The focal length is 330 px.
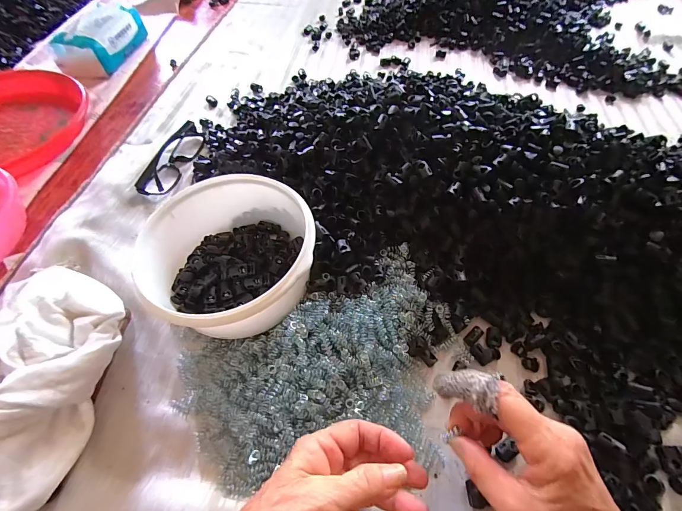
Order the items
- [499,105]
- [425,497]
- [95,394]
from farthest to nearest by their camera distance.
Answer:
[499,105]
[95,394]
[425,497]

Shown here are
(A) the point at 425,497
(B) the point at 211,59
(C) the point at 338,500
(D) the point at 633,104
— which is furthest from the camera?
(B) the point at 211,59

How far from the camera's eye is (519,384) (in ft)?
1.021

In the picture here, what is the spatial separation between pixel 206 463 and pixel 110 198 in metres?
0.336

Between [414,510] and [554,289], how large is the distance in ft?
0.798

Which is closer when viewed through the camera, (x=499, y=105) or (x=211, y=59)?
(x=499, y=105)

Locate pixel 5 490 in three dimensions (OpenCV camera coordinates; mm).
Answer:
(-245, 171, 242)

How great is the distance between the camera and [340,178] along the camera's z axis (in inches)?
13.83

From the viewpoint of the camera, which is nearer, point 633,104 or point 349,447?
point 349,447

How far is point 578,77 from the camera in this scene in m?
0.567

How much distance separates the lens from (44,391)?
0.259m

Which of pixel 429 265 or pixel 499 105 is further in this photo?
pixel 499 105

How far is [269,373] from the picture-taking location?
29.7cm

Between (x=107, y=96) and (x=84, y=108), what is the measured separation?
66mm

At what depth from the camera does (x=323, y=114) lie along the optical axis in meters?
0.392

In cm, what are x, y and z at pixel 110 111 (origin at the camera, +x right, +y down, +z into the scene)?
(-38.8, -24.3, 55.9)

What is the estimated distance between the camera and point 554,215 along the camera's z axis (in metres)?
0.328

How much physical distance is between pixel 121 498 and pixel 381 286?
10.81 inches

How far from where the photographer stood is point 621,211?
32.3cm

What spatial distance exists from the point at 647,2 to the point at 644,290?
2.614 ft

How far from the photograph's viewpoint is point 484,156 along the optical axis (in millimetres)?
347

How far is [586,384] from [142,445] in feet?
1.295

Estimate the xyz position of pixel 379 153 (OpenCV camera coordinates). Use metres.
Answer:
(0.042, -0.111, 0.361)
